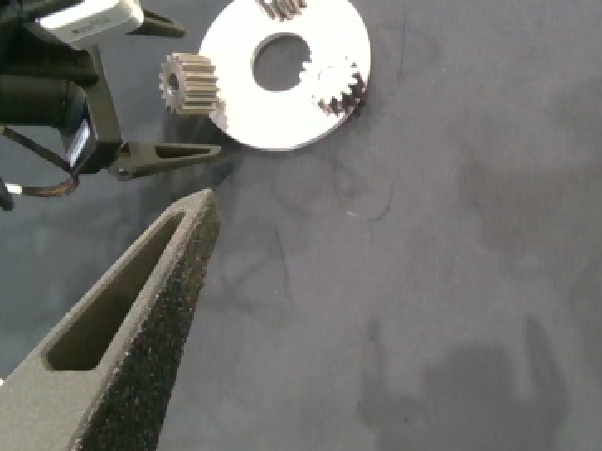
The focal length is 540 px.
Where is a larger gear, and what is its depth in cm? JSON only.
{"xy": [189, 85], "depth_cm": 37.8}
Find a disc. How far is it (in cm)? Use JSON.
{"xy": [259, 118], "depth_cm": 40.1}
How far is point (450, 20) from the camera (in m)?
0.400
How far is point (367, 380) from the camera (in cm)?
36.4
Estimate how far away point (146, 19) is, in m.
0.349
